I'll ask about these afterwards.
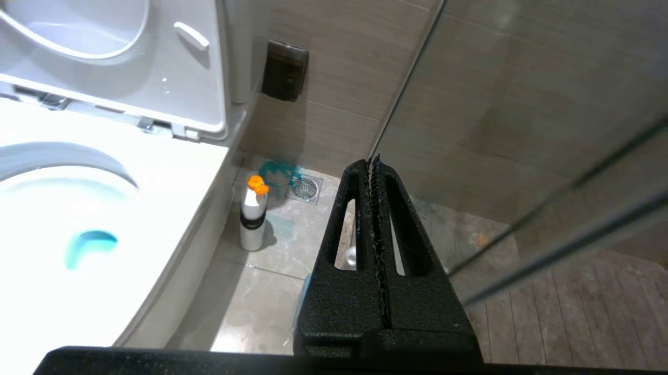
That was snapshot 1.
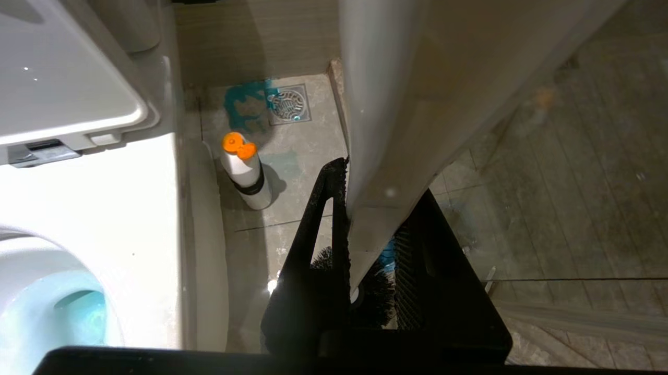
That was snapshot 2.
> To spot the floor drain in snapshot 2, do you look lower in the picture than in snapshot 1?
no
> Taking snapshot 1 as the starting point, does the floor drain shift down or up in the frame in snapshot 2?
up
